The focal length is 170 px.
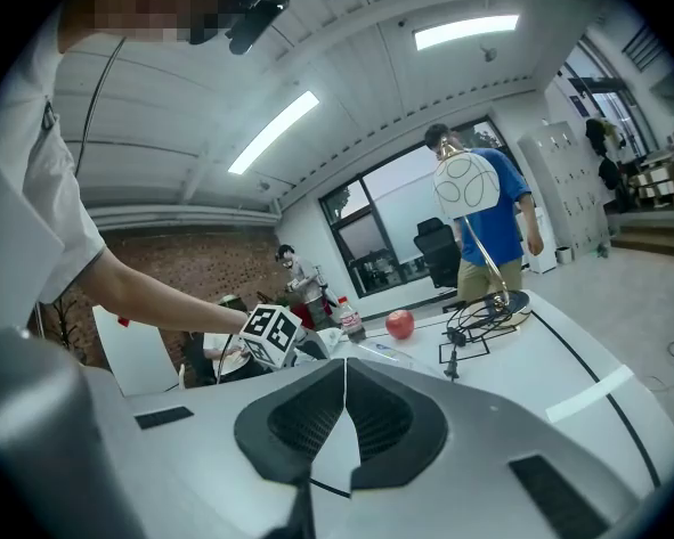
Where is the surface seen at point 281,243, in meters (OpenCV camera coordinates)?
(-1.205, -0.568, 3.626)

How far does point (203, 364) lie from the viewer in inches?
51.05

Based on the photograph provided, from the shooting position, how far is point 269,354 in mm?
242

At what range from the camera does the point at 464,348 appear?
275 millimetres

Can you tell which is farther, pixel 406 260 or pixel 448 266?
pixel 406 260

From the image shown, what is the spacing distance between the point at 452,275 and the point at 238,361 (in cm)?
237.9

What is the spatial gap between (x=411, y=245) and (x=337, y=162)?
192.4cm

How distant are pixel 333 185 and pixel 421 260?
2.14 m

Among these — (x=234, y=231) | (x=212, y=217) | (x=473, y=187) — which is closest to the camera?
(x=473, y=187)

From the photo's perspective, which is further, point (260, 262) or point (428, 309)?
point (260, 262)

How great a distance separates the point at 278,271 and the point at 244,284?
2.691 ft

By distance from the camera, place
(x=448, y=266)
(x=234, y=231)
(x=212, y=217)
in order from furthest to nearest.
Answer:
(x=234, y=231) → (x=212, y=217) → (x=448, y=266)

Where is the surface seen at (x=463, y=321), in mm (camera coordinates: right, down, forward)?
(292, 120, 333)

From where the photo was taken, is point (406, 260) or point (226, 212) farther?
point (406, 260)

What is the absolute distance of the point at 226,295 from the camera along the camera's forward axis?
7.473 ft

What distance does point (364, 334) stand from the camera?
0.53 m

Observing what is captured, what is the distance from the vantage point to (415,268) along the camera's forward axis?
280.7 cm

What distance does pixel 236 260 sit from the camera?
2.63m

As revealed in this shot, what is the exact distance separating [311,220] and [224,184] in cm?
165.6

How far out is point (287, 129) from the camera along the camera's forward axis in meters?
1.79

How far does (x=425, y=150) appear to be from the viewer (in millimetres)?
2408

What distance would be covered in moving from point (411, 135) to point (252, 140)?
2.38 metres

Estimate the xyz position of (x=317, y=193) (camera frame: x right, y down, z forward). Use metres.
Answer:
(-0.385, -1.497, 3.231)
